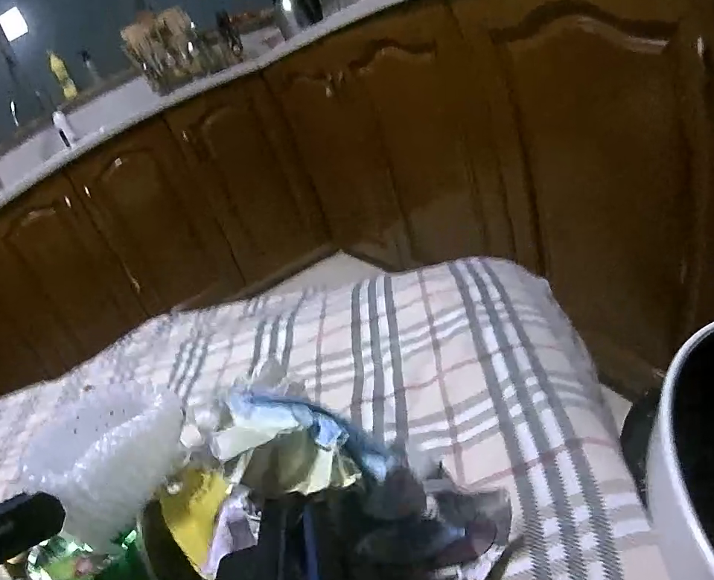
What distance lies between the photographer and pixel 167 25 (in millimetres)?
1522

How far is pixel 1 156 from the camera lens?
1.424m

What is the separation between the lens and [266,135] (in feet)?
4.830

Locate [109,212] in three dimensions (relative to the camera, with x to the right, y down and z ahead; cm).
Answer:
(-75.6, -27.7, 129.1)

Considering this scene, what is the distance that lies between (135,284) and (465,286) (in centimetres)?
132.4

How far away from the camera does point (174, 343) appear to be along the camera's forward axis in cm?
39.5

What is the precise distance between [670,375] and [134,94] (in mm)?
1947

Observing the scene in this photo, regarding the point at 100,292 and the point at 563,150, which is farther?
the point at 100,292

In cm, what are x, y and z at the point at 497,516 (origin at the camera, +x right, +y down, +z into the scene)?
(5.5, 8.1, 15.2)

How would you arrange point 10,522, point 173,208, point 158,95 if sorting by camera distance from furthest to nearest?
point 158,95, point 173,208, point 10,522

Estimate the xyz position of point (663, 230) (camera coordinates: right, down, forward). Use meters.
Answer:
(0.444, -0.112, 0.563)

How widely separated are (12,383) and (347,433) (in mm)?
1604

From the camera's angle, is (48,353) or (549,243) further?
(48,353)

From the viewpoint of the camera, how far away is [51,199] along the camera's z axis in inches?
46.92

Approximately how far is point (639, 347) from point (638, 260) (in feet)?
0.538

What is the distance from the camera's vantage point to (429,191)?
104.1cm

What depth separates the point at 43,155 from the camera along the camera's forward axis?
151.4cm

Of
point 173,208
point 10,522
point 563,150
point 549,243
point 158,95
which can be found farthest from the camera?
point 158,95

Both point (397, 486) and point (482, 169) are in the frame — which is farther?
point (482, 169)

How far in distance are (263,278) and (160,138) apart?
1.972 feet

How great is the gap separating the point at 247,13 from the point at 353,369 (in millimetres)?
2064

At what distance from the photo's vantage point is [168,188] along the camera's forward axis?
1.365 metres

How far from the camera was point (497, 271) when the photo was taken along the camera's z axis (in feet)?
1.098
